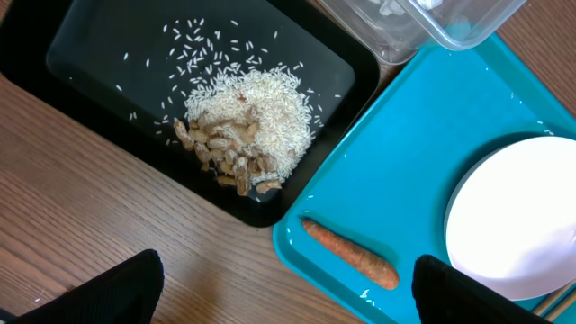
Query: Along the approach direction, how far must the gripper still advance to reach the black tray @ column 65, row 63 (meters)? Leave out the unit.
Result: 0.205
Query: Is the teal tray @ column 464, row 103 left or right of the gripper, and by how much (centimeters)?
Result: right: 18.0
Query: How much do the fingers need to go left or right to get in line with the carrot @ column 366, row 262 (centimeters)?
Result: right: 8.2
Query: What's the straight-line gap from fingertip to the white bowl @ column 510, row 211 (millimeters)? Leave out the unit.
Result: 341
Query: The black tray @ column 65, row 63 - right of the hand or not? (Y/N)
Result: N
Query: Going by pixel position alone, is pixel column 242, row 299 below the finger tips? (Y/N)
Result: Y
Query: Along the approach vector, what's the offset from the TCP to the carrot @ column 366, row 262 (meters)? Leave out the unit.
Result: 0.157
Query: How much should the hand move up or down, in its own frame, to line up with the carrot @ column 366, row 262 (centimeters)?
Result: down: 15.6
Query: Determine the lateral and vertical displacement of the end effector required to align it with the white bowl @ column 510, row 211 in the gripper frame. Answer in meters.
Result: right: 0.250, down: 0.121
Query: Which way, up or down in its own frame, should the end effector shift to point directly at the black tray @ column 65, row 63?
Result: up
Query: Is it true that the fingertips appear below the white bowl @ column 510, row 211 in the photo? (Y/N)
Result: Y
